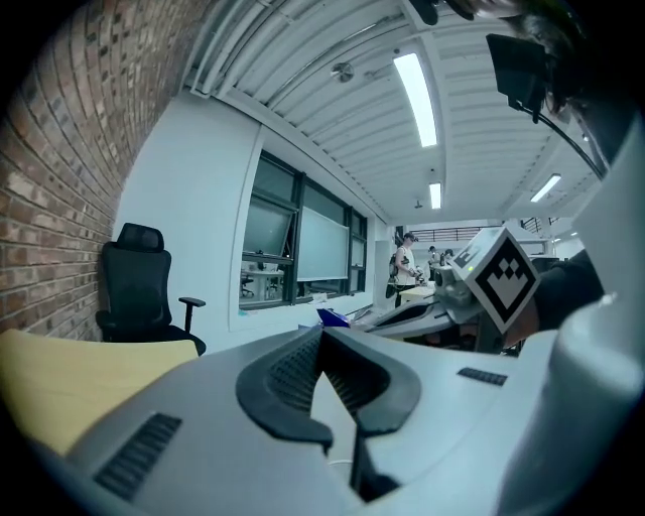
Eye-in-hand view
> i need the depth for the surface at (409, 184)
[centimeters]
The camera is 290 centimetres from the surface at (409, 184).
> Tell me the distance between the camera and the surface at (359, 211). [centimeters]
403 centimetres, roughly.
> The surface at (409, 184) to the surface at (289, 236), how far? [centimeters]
The distance is about 282 centimetres.
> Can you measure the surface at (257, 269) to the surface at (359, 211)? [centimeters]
Just about 316 centimetres.
